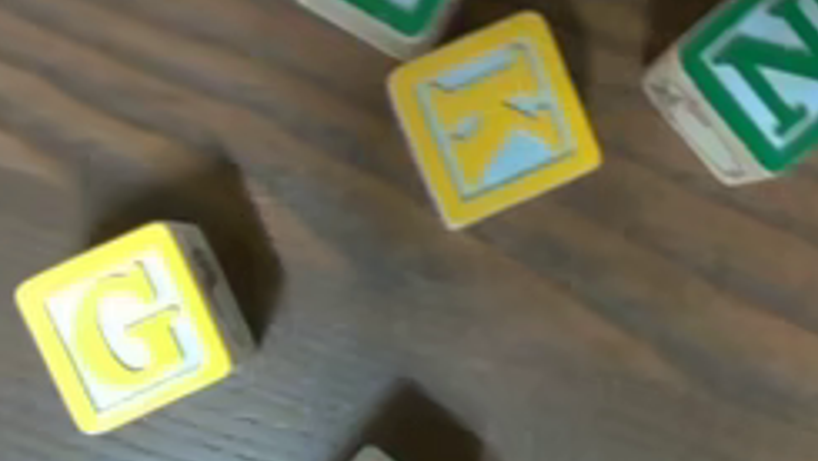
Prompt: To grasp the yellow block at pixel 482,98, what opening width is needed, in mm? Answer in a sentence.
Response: Side to side, the width of the yellow block at pixel 482,98 is about 30 mm.

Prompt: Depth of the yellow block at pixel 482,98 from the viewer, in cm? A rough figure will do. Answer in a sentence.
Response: In camera coordinates, the yellow block at pixel 482,98 has a depth of 19 cm.

